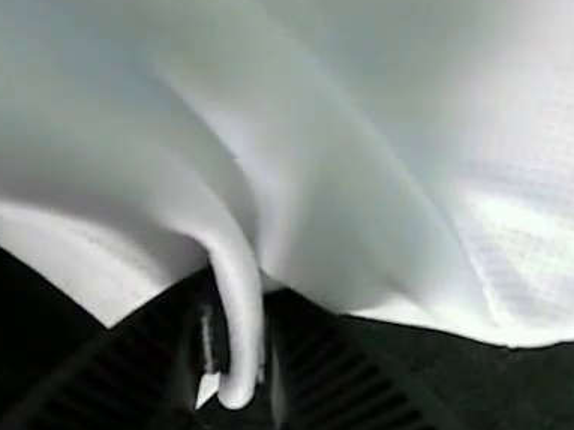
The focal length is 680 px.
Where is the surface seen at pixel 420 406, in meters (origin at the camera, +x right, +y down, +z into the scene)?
(0.021, 0.030, 0.110)

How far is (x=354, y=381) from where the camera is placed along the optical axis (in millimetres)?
116

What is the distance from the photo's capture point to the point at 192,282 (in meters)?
0.142

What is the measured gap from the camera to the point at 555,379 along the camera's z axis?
137 millimetres

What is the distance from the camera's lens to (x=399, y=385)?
0.374 ft

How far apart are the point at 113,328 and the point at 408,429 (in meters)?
0.055

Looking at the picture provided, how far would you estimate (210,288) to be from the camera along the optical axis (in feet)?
0.467

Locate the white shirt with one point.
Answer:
(387,78)

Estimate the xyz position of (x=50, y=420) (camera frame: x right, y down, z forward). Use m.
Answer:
(-0.036, 0.031, 0.104)

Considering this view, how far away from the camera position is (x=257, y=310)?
0.143 metres

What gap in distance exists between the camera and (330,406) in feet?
0.363

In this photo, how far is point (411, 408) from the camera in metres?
0.109
